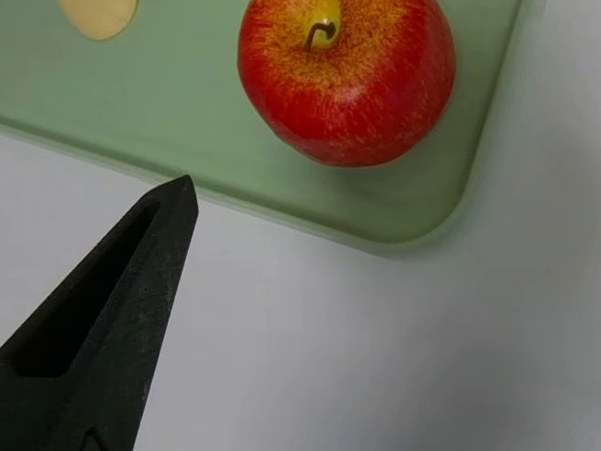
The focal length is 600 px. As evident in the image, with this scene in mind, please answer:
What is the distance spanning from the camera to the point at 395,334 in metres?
0.248

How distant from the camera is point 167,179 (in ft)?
0.991

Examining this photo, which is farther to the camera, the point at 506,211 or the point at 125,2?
the point at 125,2

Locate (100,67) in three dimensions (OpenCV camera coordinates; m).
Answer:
(-0.106, -0.084, 0.333)

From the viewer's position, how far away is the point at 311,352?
10.37 inches

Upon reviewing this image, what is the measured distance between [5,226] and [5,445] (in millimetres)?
314

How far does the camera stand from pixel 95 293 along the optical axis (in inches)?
3.68

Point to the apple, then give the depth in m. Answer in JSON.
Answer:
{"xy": [346, 51], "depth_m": 0.193}

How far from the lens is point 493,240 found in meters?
0.234

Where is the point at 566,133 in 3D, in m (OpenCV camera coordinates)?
(0.105, -0.037, 0.226)

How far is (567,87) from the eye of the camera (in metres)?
0.228

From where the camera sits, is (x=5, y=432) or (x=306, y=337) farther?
(x=306, y=337)

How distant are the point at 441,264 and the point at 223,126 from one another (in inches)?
4.93

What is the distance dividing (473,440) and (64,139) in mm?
258

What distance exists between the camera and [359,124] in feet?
0.642

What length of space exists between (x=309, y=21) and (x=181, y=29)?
0.409ft

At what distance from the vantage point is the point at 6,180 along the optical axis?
1.167 feet
